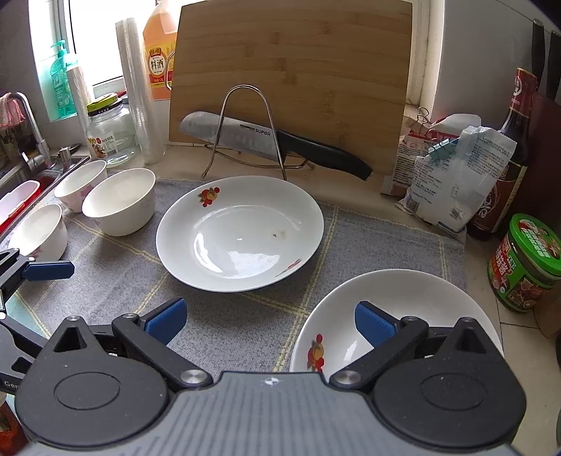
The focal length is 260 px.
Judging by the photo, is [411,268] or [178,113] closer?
[411,268]

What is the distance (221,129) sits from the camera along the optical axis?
348 mm

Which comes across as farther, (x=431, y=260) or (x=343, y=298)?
(x=431, y=260)

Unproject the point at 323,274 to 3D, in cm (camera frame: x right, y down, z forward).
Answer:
(5.3, 3.4, 26.1)

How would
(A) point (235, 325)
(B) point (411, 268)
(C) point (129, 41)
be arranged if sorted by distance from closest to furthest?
(A) point (235, 325) < (B) point (411, 268) < (C) point (129, 41)

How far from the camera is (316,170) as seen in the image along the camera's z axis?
40.8cm

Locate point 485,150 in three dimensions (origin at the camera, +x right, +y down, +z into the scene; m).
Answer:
(0.248, -0.105, 0.213)

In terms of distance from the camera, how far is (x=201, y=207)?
0.323m

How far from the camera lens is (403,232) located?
0.977 ft

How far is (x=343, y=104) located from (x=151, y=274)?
305 mm

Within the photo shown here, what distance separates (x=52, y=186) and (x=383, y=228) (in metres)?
0.670

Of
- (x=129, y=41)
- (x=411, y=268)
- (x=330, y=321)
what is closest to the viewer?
(x=330, y=321)

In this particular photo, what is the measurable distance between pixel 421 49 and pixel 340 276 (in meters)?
0.422

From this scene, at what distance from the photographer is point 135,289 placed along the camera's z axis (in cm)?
25.1

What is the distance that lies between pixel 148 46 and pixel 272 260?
48.3 cm

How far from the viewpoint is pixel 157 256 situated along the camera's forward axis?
0.284m

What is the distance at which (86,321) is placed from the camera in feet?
0.713

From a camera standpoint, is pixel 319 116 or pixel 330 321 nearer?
pixel 330 321

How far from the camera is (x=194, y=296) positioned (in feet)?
0.807

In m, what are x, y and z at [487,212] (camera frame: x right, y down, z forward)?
(0.283, -0.037, 0.253)

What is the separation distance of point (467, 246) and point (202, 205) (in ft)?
1.180

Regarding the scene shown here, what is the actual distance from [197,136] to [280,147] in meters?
0.142

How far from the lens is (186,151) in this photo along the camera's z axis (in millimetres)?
484
